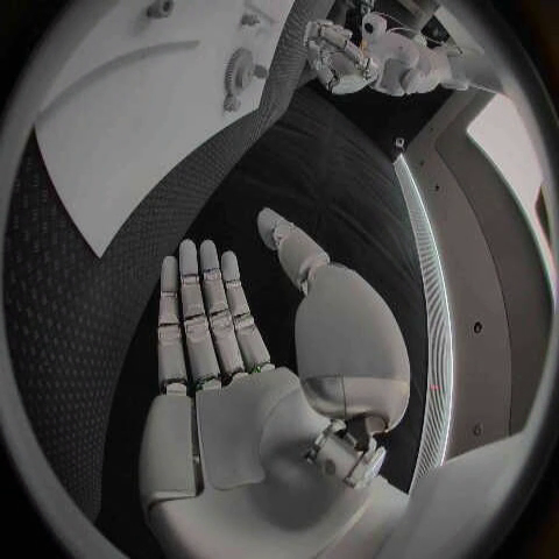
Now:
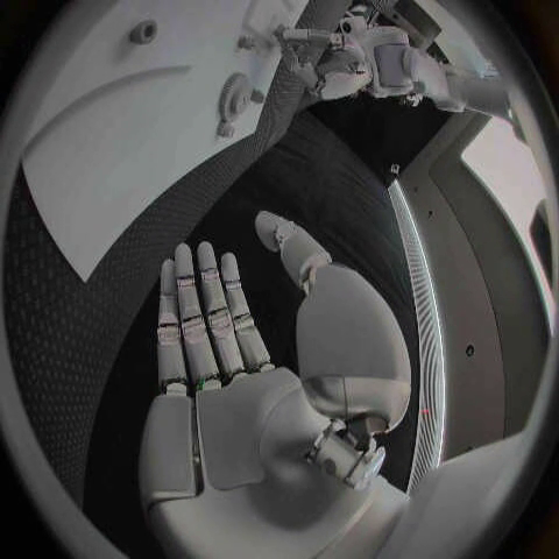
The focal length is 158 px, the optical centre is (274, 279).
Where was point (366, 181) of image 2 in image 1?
[370, 156]
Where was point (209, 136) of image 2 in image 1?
[216, 111]
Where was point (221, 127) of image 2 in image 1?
[228, 101]
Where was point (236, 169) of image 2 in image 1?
[242, 147]
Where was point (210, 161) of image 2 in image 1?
[216, 137]
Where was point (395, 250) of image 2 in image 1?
[402, 226]
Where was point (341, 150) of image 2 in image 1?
[344, 126]
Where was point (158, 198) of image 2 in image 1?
[167, 176]
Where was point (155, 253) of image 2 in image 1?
[163, 237]
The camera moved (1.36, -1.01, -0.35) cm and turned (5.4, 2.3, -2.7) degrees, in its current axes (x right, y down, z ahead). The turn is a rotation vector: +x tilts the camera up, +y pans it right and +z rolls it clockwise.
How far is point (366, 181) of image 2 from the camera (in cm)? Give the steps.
In image 1: (370, 156)
Lens distortion: too large to triangulate
Depth by eye ≈ 184.4 cm
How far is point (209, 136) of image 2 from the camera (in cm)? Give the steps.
In image 1: (216, 111)
Lens distortion: too large to triangulate
Depth by eye ≈ 17.6 cm
